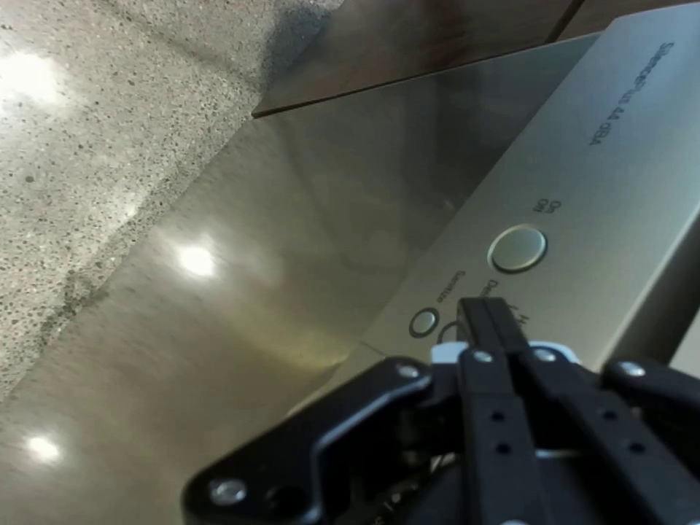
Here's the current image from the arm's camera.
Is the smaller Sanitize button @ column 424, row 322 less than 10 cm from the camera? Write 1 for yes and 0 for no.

0

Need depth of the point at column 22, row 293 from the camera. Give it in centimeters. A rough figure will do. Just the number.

79

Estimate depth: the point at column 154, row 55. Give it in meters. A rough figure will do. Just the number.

0.82

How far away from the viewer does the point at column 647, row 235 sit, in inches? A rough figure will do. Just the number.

7

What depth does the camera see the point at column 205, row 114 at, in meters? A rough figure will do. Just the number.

0.86

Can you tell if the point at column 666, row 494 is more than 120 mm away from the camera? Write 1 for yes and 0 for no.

0

